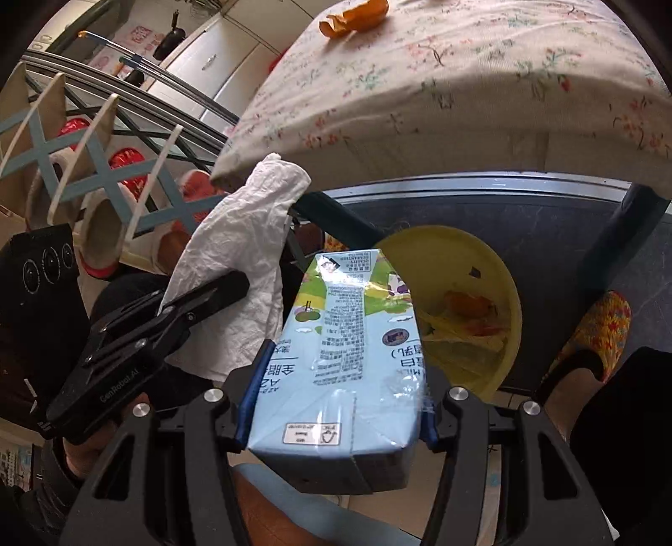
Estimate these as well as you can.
Looking at the surface at (386, 350) and the surface at (278, 67), what sits nearer the lens is the surface at (386, 350).
Along the camera's viewing axis, the surface at (544, 387) is 30.0 cm out.
The depth offset of the surface at (264, 139) relative to the surface at (417, 114) is 8.5 cm.
Looking through the camera, the surface at (194, 204) is about 40.8 cm away.
The camera sees the surface at (333, 142) at a depth of 15.3 cm.
Between the surface at (194, 204) and the surface at (386, 350), the distance is 45.1 cm.
